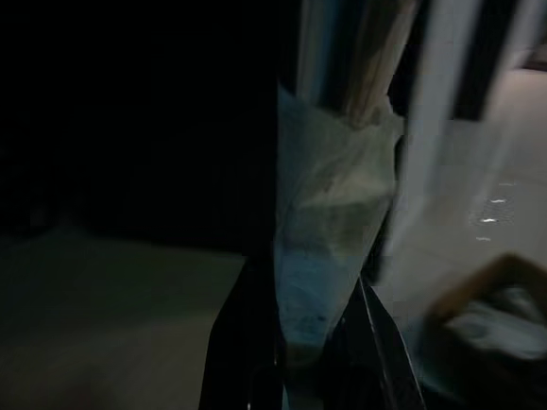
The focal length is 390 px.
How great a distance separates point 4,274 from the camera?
2.881 ft

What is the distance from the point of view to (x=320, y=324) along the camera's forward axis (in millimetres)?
66

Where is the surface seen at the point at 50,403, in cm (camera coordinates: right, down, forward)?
(-47.0, 41.9, 80.4)

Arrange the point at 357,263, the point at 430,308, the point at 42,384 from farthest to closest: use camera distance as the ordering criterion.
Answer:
1. the point at 430,308
2. the point at 42,384
3. the point at 357,263

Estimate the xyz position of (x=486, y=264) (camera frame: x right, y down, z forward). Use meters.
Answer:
(0.706, 0.200, 1.271)

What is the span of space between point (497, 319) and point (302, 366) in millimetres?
1147

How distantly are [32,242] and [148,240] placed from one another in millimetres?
267

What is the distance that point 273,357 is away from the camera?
0.067 m

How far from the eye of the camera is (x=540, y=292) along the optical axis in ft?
3.655

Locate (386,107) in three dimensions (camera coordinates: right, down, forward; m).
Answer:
(0.018, -0.015, 0.061)

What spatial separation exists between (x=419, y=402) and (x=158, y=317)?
3.050 feet

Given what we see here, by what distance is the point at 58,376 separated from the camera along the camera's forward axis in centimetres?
82.6

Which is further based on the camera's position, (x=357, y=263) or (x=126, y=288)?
(x=126, y=288)

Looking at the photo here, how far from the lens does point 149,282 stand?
94.5 cm

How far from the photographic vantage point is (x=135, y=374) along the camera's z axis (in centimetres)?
85.5

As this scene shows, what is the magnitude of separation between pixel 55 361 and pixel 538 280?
1300mm

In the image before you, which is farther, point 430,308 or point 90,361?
point 430,308

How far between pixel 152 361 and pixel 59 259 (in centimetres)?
32.7

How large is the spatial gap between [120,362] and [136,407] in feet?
0.340

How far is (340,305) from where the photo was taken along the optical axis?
63mm

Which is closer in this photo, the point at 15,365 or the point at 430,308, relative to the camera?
the point at 15,365

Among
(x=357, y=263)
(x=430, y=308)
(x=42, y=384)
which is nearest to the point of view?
(x=357, y=263)

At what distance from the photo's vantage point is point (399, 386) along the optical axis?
0.062m
